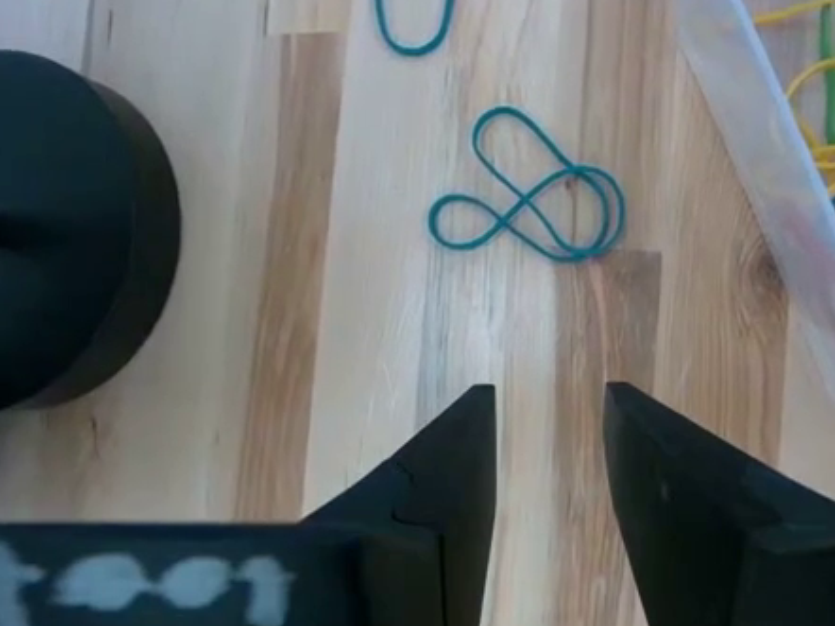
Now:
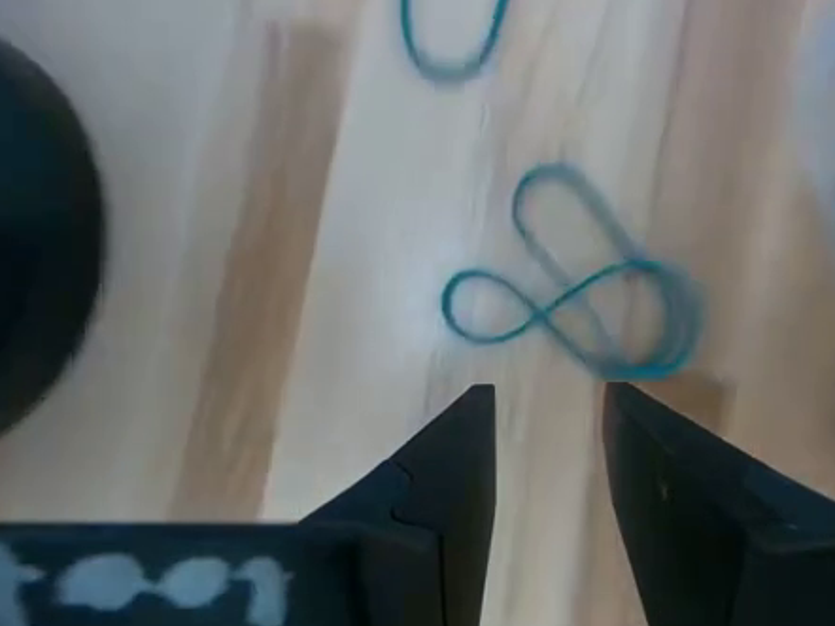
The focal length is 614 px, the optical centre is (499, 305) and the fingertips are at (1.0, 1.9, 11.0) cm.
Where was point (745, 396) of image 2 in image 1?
[668, 261]
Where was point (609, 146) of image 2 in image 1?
[542, 88]
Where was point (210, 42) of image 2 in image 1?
[240, 55]
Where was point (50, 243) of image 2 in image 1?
[137, 225]
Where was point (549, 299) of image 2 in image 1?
[508, 208]
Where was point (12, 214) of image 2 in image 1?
[110, 203]
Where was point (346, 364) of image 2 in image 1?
[362, 283]
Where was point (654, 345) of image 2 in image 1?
[593, 232]
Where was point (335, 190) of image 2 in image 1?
[341, 152]
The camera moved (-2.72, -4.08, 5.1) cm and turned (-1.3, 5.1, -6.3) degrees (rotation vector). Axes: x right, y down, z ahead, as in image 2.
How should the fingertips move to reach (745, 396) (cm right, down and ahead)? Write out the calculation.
Same point in image 1: (668, 261)
Lens distortion: small
Without the rotation = (668, 261) rotated by (1.3, -5.1, 6.3) degrees = (615, 264)
Disparity in y = 264 - 396 = -132 px
Pixels from centre = 264 - 305 = -41 px
Depth = (focal length * move down - pixels from centre * move ahead) / disparity = (614 * (-4.08) - (-41) * 5.1) / (-132) = (-2505.12 - (-209.1)) / (-132) = -2296.02 / (-132) = 17.4 cm
Right of the camera = (x - centre x) * depth / focal length = (745 - 499) * 17.4 / 614 = 7.0 cm
Down from the camera = (y - centre y) * depth / focal length = (396 - 305) * 17.4 / 614 = 2.6 cm
Offset = (right, down, depth) - fingertips = (7.0, 2.6, 17.4) - (1.0, 1.9, 11.0) = (6.0, 0.7, 6.4) cm
Would the fingertips close on that exact spot? no
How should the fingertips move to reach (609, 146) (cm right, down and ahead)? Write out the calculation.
Same point in image 1: (542, 88)
Lens distortion: small
Without the rotation = (542, 88) rotated by (1.3, -5.1, 6.3) degrees = (512, 76)
Disparity in x = 512 - 609 = -97 px
Pixels from centre = 512 - 499 = 13 px
Depth = (focal length * move right - pixels from centre * move ahead) / disparity = (614 * (-2.72) - 13 * 5.1) / (-97) = (-1670.08 - 66.3) / (-97) = -1736.38 / (-97) = 17.9 cm
Right of the camera = (x - centre x) * depth / focal length = (609 - 499) * 17.9 / 614 = 3.2 cm
Down from the camera = (y - centre y) * depth / focal length = (146 - 305) * 17.9 / 614 = -4.6 cm
Offset = (right, down, depth) - fingertips = (3.2, -4.6, 17.9) - (1.0, 1.9, 11.0) = (2.2, -6.5, 6.9) cm
Would the fingertips close on that exact spot? no
